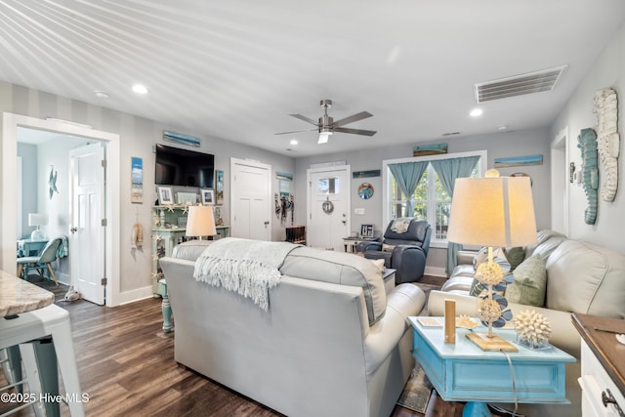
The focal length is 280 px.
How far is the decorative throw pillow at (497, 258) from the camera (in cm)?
188.0
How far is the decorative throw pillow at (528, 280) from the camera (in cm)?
164.7
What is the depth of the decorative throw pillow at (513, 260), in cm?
277.0
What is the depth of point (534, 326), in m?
1.246
